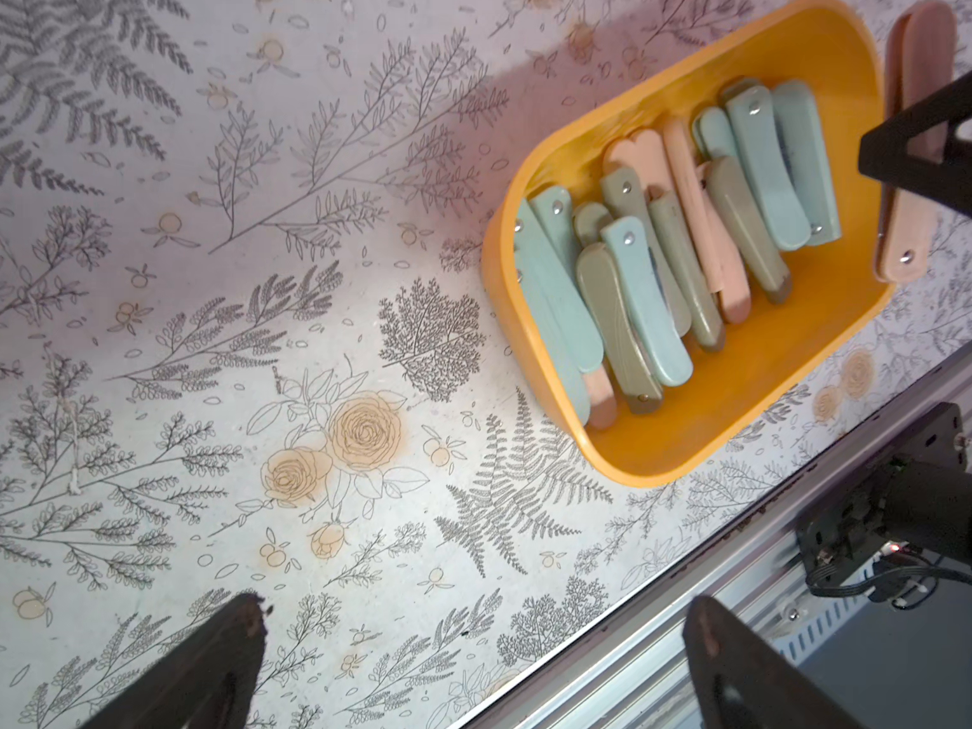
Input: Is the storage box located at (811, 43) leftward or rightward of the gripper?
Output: right
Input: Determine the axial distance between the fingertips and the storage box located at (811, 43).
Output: 0.220 m
